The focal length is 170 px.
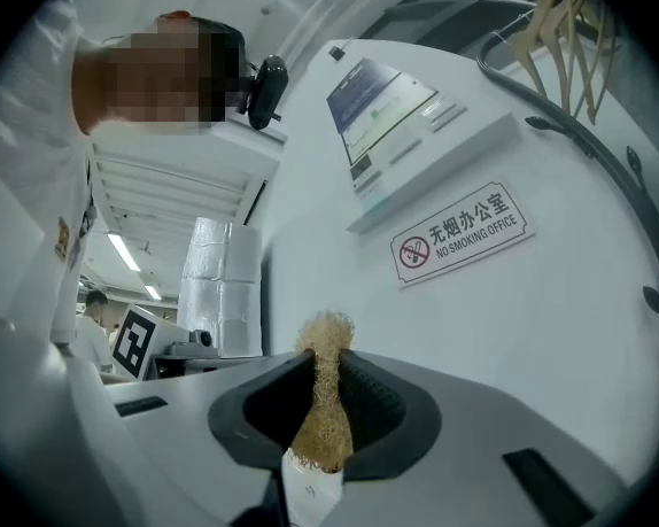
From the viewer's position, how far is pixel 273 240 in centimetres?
97.0

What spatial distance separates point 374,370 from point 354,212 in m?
0.40

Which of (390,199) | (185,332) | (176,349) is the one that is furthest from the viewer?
(390,199)

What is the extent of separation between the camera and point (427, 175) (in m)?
0.29

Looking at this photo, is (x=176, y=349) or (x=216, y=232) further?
(x=216, y=232)

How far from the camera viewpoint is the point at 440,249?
11.33 inches

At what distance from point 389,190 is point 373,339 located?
0.33 m

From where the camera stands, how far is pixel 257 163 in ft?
4.03

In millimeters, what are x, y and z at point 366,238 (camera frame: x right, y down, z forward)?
(95, -64, 435)

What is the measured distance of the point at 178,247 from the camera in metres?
2.34

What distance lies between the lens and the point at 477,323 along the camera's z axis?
0.710 feet

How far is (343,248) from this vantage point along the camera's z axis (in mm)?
494

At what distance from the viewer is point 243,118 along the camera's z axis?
42.12 inches

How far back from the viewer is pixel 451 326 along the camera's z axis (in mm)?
247

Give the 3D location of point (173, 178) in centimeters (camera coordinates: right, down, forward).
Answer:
(-162.5, -89.5, 133.6)

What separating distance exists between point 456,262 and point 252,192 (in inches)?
73.01

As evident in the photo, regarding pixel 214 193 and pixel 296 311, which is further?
pixel 214 193

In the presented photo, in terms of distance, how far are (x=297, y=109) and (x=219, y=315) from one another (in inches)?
70.69

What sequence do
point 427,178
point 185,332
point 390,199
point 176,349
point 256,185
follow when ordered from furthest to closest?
point 256,185, point 390,199, point 427,178, point 185,332, point 176,349

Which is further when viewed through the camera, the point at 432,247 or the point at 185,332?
the point at 432,247

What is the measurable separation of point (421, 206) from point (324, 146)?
59.3 centimetres

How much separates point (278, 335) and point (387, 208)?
65.6 cm

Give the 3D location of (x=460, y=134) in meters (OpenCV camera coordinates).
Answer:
(0.238, -0.232, 0.226)
